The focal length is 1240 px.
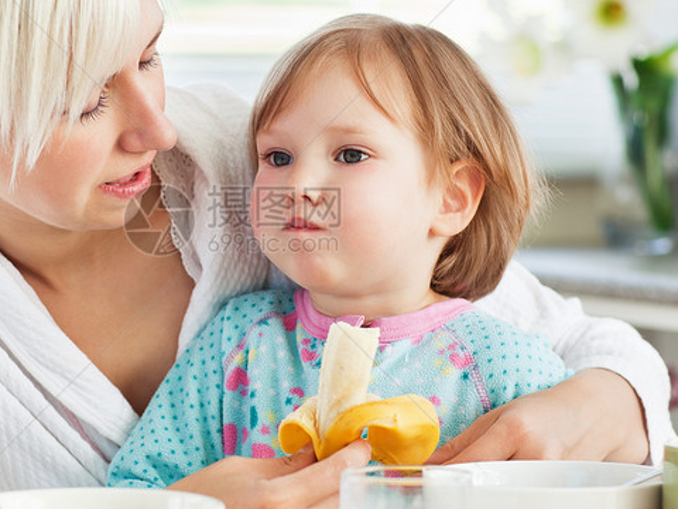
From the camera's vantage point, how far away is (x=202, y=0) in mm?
2529

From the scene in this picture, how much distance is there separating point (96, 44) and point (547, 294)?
61 centimetres

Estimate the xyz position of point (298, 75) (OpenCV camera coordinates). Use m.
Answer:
(-0.04, -0.17, 1.18)

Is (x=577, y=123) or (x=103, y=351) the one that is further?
(x=577, y=123)

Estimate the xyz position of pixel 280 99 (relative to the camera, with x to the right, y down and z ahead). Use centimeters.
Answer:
(-6, -15, 119)

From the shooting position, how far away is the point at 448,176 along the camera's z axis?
1.20m

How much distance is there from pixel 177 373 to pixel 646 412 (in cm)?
44

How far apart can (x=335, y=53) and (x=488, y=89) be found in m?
0.16

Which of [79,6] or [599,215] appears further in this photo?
[599,215]

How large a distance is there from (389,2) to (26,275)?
154 centimetres

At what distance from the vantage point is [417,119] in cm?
117

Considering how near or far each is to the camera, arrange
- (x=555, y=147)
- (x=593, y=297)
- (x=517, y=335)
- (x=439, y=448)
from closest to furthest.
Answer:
(x=439, y=448) < (x=517, y=335) < (x=593, y=297) < (x=555, y=147)

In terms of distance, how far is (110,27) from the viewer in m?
1.04

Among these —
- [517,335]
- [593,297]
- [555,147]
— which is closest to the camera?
[517,335]

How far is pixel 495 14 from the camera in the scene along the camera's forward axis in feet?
7.94

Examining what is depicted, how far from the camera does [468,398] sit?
44.6 inches

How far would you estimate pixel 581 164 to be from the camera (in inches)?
117

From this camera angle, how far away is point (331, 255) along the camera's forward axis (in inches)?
44.8

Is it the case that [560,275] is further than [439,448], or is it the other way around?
[560,275]

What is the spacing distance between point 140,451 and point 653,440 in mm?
461

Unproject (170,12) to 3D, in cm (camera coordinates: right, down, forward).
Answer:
(-17, -24, 120)

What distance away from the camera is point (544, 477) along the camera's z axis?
2.71ft

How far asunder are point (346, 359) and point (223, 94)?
1.89 feet
